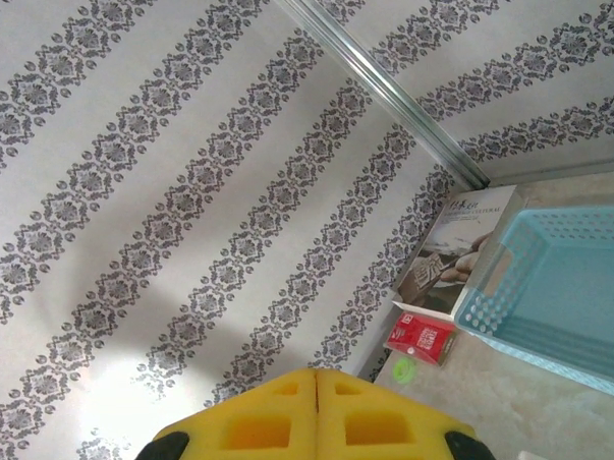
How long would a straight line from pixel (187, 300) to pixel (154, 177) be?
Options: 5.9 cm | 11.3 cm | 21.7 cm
21.7 cm
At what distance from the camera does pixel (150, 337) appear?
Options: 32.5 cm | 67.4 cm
67.4 cm
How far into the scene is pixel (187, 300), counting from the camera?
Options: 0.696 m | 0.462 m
0.696 m
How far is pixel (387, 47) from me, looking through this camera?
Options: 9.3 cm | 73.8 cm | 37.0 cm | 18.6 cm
73.8 cm
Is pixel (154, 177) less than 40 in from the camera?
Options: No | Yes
Yes
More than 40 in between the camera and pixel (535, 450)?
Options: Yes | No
No
